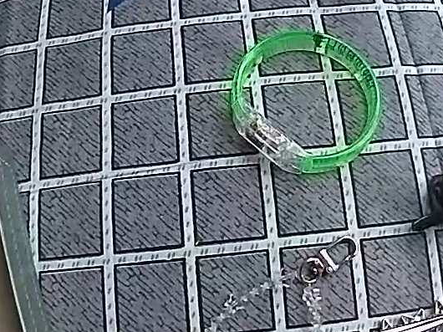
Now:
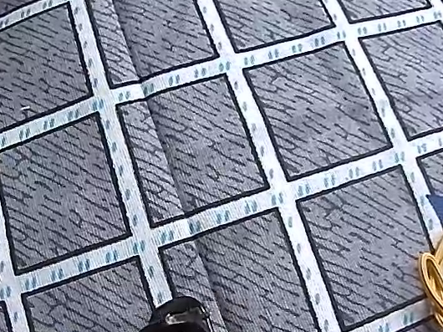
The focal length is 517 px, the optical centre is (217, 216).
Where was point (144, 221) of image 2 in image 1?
[414, 133]
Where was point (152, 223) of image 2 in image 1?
[418, 136]
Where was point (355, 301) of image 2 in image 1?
out of view
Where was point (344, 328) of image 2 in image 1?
out of view
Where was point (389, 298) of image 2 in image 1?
out of view
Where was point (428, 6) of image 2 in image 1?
out of view
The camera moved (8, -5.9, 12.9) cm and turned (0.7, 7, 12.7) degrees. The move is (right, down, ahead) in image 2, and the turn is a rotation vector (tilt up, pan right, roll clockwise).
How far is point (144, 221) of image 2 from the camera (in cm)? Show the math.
Same point in image 1: (414, 133)
Lens distortion: too large to triangulate
Depth ≈ 13.7 cm
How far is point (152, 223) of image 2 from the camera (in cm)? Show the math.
Same point in image 1: (418, 136)
Lens distortion: too large to triangulate
Depth ≈ 13.7 cm
